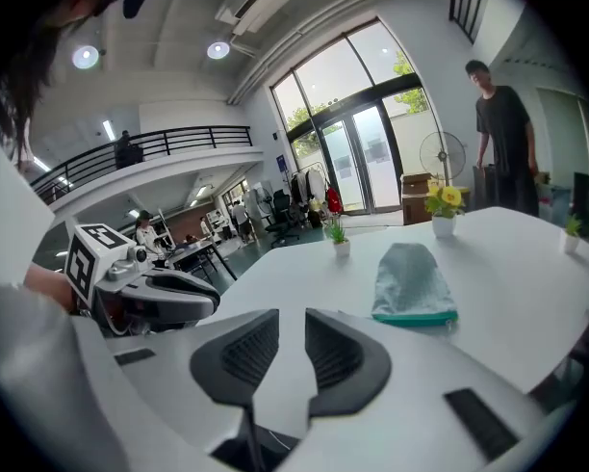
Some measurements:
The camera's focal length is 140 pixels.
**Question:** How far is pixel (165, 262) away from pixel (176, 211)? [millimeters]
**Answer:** 4078 mm.

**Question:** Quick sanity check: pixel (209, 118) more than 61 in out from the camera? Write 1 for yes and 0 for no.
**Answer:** 1

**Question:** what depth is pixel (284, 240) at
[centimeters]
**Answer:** 326.7 cm.

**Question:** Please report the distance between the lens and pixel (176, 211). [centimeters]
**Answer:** 444.5 cm.

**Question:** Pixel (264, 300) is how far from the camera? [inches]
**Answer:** 14.0 in.

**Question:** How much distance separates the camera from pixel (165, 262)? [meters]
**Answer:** 1.574 m.

